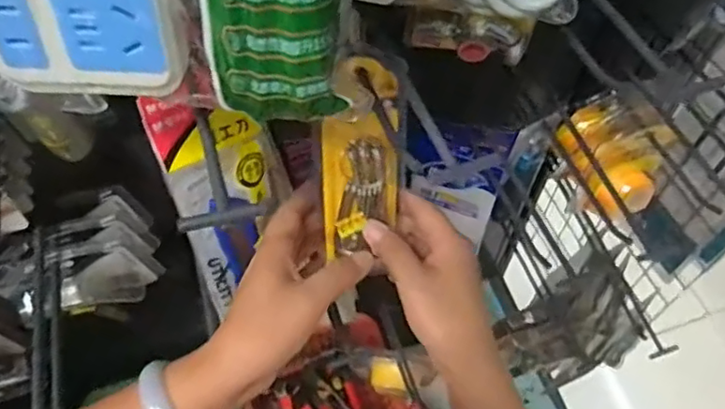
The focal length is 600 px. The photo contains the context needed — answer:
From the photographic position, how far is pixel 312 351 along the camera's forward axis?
3.885ft

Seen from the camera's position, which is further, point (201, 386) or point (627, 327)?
point (627, 327)

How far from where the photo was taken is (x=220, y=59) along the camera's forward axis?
20.9cm

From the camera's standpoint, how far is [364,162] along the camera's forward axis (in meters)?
0.40

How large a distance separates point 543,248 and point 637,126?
0.52 m

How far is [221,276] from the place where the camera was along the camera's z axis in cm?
41.4

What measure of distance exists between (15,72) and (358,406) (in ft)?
3.33

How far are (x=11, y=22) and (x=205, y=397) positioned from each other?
220 millimetres

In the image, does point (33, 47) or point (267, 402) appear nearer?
point (33, 47)

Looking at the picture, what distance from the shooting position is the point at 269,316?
35.5 centimetres

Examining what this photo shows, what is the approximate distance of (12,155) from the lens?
0.50 meters

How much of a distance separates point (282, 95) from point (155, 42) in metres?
0.05

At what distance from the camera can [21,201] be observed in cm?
50.2

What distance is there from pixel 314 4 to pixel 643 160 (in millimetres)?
585

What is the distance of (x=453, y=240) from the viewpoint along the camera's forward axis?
41.0 cm

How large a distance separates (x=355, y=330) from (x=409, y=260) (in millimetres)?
824

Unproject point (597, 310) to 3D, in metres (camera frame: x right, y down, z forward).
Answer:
(0.338, 0.152, 0.871)

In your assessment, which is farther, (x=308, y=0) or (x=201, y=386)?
(x=201, y=386)

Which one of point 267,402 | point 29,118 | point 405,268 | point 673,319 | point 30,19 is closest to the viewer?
point 30,19

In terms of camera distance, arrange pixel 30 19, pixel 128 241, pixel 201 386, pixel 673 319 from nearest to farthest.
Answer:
pixel 30 19
pixel 201 386
pixel 128 241
pixel 673 319

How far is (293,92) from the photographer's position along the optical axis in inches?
8.37

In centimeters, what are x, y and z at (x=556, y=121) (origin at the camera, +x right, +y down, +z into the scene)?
(21.3, -9.1, 66.1)

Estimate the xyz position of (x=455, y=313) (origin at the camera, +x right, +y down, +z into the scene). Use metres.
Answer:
(0.061, 0.072, 0.398)
